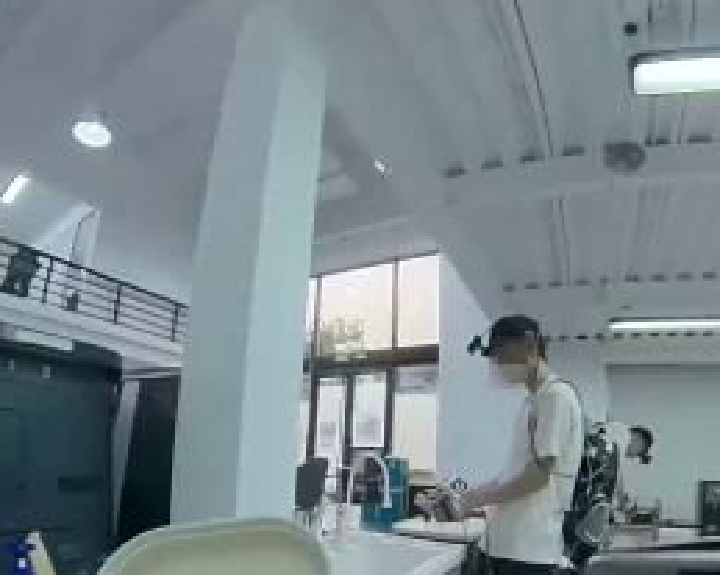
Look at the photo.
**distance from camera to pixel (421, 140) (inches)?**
93.5 inches

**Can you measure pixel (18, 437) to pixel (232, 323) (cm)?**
53.7 centimetres

